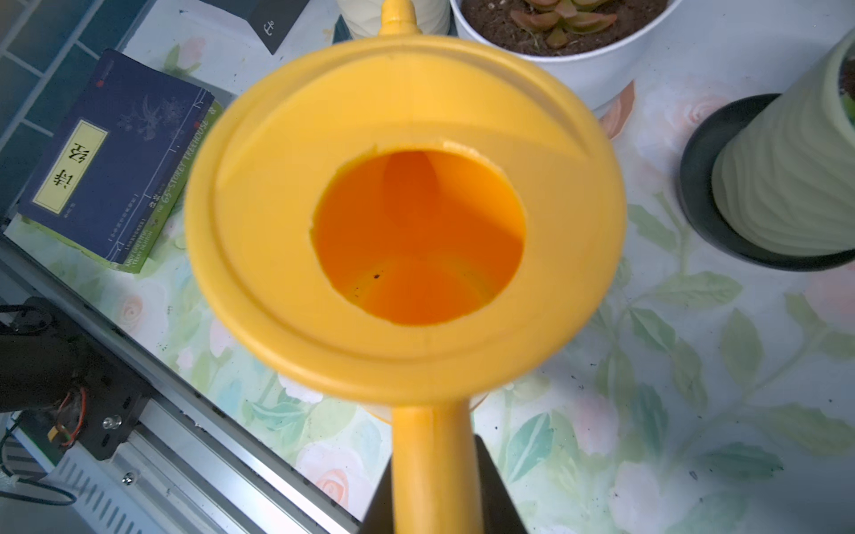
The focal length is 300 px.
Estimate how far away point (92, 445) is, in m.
0.28
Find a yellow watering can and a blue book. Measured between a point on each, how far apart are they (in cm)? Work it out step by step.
Yellow watering can: at (378, 138), depth ≈ 6.4 cm
Blue book: at (117, 147), depth ≈ 30.9 cm
Gap across the image ≈ 32.7 cm
Depth gap = 30.9 − 6.4 = 24.5 cm
Total distance = √(gap across the image² + depth gap²) = √(32.7² + 24.5²) = 40.9 cm
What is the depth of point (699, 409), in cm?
21.0
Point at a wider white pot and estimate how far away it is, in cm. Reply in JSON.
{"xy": [598, 73], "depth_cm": 15.8}
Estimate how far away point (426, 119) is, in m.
0.07
